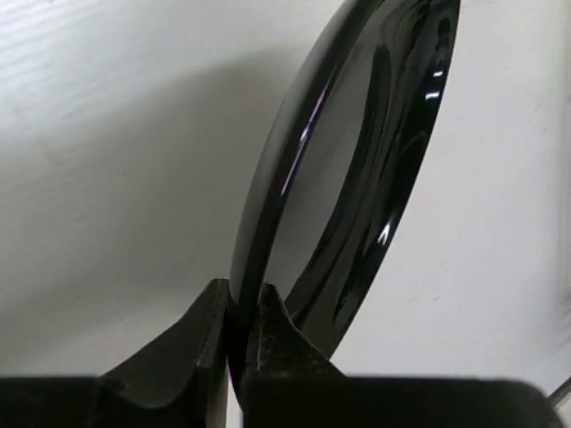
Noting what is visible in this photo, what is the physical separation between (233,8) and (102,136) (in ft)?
0.27

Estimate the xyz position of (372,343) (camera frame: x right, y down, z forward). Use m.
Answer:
(0.058, 0.086, 0.335)

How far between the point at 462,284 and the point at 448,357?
0.06m

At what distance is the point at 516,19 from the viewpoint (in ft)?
1.12

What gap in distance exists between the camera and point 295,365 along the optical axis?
0.276 feet

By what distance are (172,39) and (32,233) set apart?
0.10 meters

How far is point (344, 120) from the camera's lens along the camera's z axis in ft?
0.55

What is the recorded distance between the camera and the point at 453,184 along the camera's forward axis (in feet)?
1.13

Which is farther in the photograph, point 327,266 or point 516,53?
point 516,53

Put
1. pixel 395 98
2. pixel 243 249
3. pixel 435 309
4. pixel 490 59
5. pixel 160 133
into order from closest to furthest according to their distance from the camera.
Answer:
1. pixel 243 249
2. pixel 395 98
3. pixel 160 133
4. pixel 490 59
5. pixel 435 309

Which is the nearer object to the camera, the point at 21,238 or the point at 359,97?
the point at 359,97

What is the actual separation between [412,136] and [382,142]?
0.70 inches

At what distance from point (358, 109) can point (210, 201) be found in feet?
0.32

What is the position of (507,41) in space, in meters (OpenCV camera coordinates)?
(0.145, -0.113, 0.341)

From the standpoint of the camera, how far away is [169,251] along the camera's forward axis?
9.32 inches

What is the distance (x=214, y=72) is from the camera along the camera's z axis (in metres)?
0.23

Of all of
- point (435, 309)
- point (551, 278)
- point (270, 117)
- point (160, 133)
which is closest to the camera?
point (160, 133)

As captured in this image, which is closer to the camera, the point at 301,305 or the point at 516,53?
the point at 301,305

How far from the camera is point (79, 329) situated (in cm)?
22.0

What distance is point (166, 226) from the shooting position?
233 mm

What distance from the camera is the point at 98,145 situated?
0.21 meters

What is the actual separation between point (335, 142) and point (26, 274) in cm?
13.7

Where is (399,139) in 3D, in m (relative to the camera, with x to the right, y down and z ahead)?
(0.044, -0.029, 0.200)
